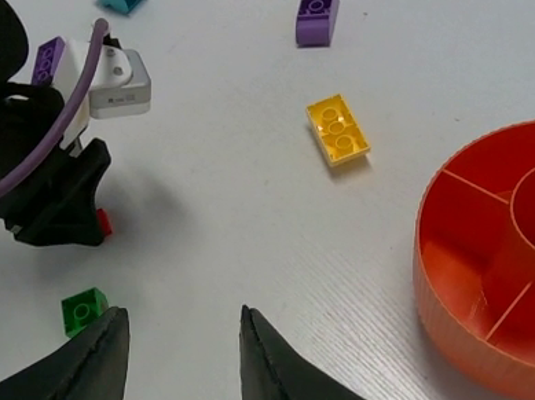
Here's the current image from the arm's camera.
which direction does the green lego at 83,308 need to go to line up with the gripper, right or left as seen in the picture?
Right
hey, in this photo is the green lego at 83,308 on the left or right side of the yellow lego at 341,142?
Left
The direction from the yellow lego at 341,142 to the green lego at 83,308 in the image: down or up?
Down
